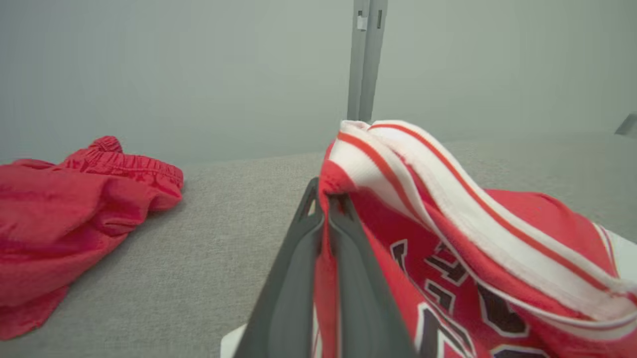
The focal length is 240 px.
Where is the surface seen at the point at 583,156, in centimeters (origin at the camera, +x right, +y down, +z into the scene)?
(37.6, -2.1, 32.7)

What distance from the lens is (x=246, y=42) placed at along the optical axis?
489 mm

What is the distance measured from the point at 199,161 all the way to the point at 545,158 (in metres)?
0.694

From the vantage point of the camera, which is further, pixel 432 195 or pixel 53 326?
pixel 53 326

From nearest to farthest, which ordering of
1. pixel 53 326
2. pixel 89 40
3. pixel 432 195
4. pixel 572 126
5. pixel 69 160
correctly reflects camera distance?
pixel 432 195 < pixel 53 326 < pixel 69 160 < pixel 89 40 < pixel 572 126

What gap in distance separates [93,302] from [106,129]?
0.532 m

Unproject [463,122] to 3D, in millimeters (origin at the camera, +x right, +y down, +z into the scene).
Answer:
(421, -144, 700)

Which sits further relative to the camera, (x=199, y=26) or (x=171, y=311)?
(x=199, y=26)

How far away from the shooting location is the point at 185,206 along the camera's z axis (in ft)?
0.822

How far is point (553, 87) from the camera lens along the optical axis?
0.667 m

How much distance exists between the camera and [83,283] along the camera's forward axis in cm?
18.3

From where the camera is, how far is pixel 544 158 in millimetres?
321

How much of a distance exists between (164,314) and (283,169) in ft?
0.614

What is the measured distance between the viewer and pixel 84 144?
56.0 centimetres

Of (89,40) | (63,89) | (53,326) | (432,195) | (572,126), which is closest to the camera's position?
(432,195)

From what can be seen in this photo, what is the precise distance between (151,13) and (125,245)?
1.451ft

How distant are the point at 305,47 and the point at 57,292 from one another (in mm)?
521

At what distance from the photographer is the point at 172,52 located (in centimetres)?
47.8

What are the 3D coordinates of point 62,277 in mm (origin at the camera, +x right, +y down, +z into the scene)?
(-180, 75, 162)

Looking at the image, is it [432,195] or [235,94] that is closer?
[432,195]

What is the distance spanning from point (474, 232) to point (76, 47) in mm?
682

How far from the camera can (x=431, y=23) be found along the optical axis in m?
0.525

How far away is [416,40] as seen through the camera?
21.39 inches
